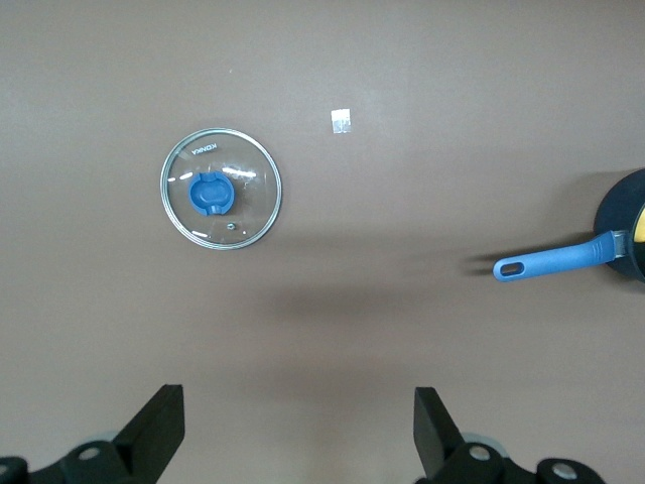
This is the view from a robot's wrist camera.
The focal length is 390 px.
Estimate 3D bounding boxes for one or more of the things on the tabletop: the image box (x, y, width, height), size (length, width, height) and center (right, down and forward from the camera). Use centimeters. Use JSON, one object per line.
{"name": "glass pot lid", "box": [160, 128, 121, 122], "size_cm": [16.7, 16.5, 5.2], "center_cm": [-14.4, -6.8, 53.0]}

